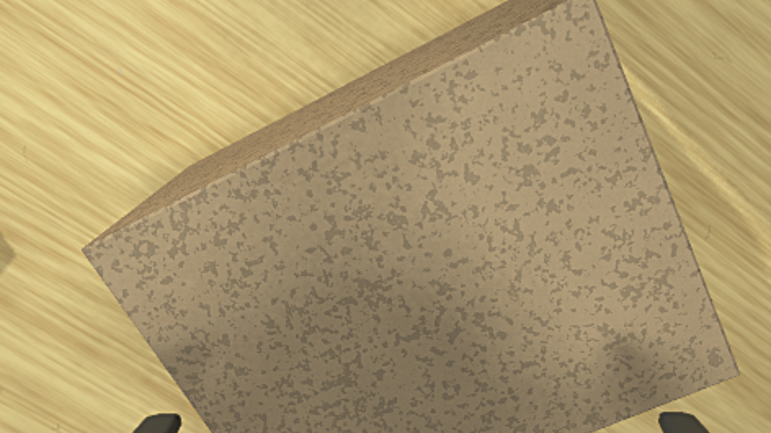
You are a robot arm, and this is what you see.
> Horizontal and vertical move so the jaws point at the box near (x=425, y=272) in m? Answer in a sentence.
Centering the claw on the box near (x=425, y=272) means moving it 0.001 meters to the right and 0.014 meters up.
> Before approaching pixel (x=415, y=214), how far must I move horizontally and vertically to be lined up in m? Answer in a sentence.
The end effector points straight at pixel (x=415, y=214) after shifting 0.001 meters to the left and 0.029 meters up.
> Where does pixel (x=285, y=175) lie vertically with respect to the gripper's line of approach, according to the wrist camera in m? Answer in a sentence.
From the hand camera's perspective, pixel (x=285, y=175) is offset from the gripper centerline by 0.039 meters up.
> What's the horizontal offset of pixel (x=285, y=175) from the tool tip in this view in m? Answer in a sentence.
Centering the tool tip on pixel (x=285, y=175) calls for a sideways translation of 0.033 meters to the left.
